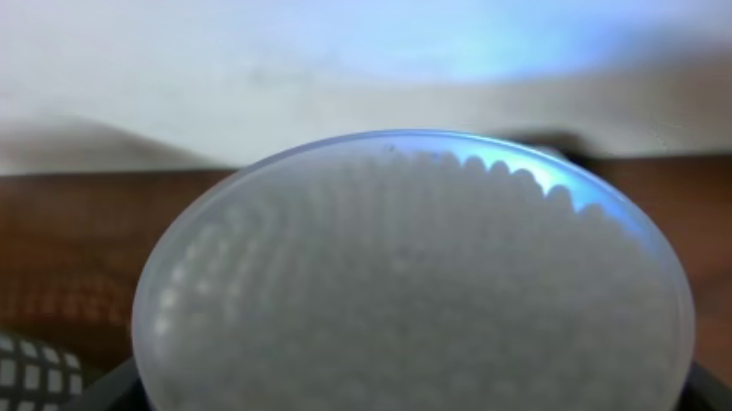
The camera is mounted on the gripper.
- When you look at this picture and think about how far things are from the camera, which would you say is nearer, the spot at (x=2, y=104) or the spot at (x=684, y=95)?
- The spot at (x=684, y=95)
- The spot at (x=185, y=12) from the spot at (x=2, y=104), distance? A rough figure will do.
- 32 centimetres
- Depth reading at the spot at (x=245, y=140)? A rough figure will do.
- 54 centimetres
